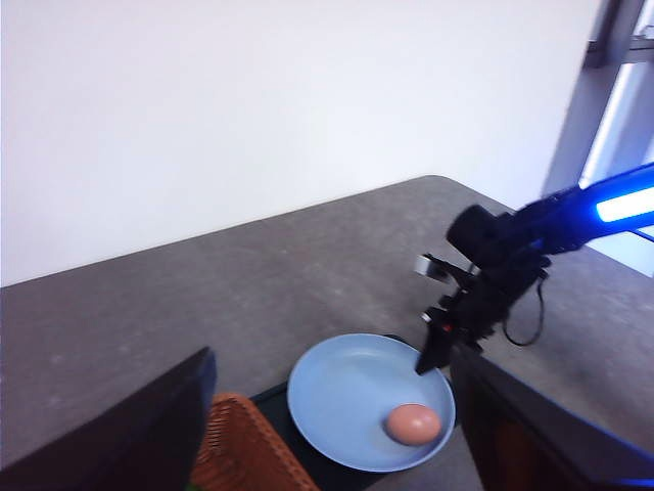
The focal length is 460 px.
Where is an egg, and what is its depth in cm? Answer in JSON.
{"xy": [412, 423], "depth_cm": 53.9}
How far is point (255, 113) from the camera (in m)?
0.846
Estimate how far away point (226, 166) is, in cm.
86.0
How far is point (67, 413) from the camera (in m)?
0.543
